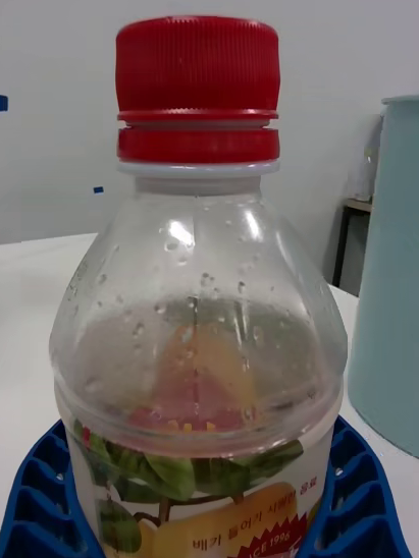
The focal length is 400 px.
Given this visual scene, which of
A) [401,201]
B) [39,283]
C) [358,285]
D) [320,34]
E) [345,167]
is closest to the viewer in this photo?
[401,201]

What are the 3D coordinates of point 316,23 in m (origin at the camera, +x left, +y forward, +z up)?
(-0.381, 1.422, 0.910)

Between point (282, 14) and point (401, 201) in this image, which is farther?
point (282, 14)

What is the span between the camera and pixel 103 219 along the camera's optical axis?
4.222ft

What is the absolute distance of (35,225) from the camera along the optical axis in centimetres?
118.9

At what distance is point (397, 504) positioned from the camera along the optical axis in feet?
0.771

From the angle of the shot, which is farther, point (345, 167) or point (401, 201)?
point (345, 167)

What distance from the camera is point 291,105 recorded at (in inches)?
58.51

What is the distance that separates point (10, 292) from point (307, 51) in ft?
4.575

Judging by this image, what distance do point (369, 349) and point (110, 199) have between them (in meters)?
1.117

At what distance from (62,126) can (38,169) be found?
0.142 m

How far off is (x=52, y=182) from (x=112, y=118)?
0.264 metres

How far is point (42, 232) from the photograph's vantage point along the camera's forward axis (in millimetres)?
1208

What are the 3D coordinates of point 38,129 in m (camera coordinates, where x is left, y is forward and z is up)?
(0.481, 1.104, 0.421)

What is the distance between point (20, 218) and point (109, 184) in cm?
28.5

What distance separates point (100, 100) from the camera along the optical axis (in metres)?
1.158

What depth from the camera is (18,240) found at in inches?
46.58

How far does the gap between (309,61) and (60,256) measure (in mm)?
1263

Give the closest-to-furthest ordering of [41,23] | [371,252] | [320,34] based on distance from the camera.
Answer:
[371,252] → [41,23] → [320,34]

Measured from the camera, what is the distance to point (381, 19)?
1.552 m

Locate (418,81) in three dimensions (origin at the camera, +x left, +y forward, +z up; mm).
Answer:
(-913, 1761, 863)

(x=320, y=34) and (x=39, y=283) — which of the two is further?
(x=320, y=34)

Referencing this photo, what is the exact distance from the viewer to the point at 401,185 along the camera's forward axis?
0.240m
